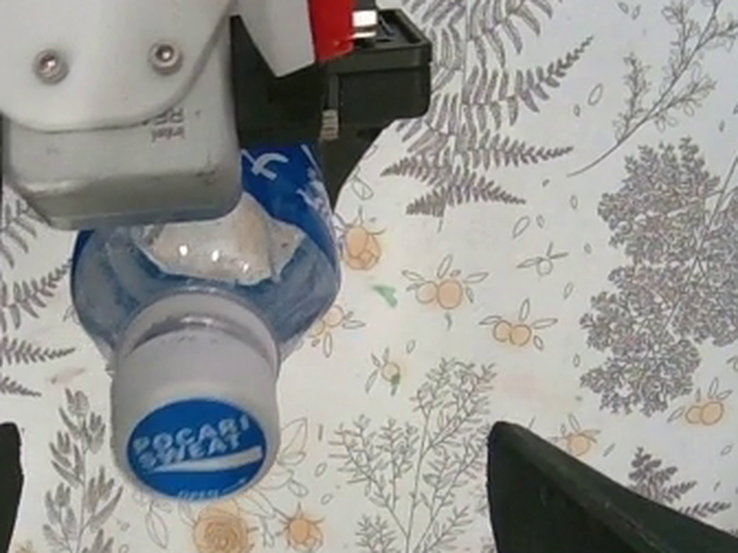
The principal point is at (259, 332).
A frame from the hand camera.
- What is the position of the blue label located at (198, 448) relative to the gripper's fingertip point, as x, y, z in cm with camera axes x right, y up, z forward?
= [-0.9, -0.1, 0.1]
